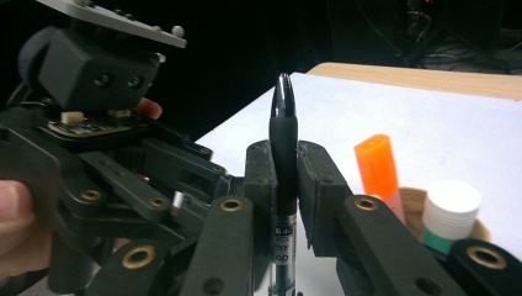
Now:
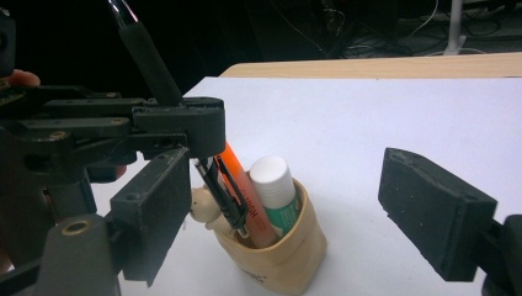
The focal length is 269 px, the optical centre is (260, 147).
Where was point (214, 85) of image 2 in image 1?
[305, 82]
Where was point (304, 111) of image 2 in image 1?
[418, 125]
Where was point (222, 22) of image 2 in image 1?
[299, 17]
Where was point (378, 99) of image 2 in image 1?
[519, 124]
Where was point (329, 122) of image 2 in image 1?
[452, 142]
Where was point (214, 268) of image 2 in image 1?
[326, 277]
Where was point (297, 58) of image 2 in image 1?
[371, 61]
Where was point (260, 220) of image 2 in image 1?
hidden
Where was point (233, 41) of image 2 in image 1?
[307, 36]
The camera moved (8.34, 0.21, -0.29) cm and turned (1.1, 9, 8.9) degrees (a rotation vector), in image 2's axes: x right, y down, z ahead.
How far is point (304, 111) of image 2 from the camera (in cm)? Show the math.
Match in image 1: (418, 125)
Lens distortion: small
With the camera's turn undone = (418, 125) rotated by (-1.1, -9, -8.9) degrees = (361, 112)
Parallax in x = 361 - 304 = 57 px
Pixels from centre = 361 - 260 = 101 px
Depth = (focal length * move right - pixels from centre * move ahead) / parallax = (269 * 8.34 - 101 * (-0.29)) / 57 = (2243.46 - (-29.29)) / 57 = 2272.75 / 57 = 39.9 cm
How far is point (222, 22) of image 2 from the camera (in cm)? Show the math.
Match in image 1: (299, 17)
Lens distortion: small
With the camera's turn undone = (299, 17) rotated by (-1.1, -9, -8.9) degrees = (237, 23)
Parallax in x = 237 - 222 = 15 px
Pixels from centre = 237 - 260 = -23 px
Depth = (focal length * move right - pixels from centre * move ahead) / parallax = (269 * 8.34 - (-23) * (-0.29)) / 15 = (2243.46 - 6.67) / 15 = 2236.79 / 15 = 149.1 cm
